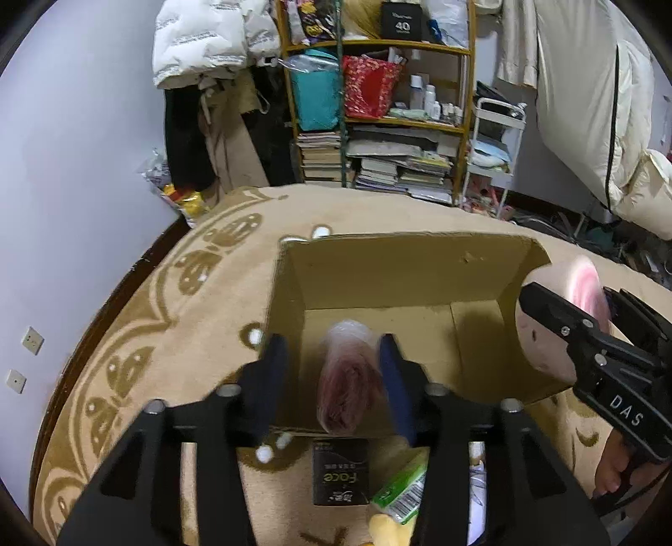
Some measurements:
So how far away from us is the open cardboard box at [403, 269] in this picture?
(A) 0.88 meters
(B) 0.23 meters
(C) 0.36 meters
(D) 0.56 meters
(B) 0.23 meters
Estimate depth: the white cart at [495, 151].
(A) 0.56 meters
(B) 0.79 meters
(B) 0.79 meters
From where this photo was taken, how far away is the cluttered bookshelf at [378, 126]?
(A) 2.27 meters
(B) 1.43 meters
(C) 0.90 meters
(C) 0.90 meters
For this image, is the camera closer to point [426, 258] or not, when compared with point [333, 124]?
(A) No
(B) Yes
(B) Yes
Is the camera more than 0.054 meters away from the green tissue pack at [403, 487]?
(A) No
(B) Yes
(B) Yes
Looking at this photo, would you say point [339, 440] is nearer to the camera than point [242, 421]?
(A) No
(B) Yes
(A) No
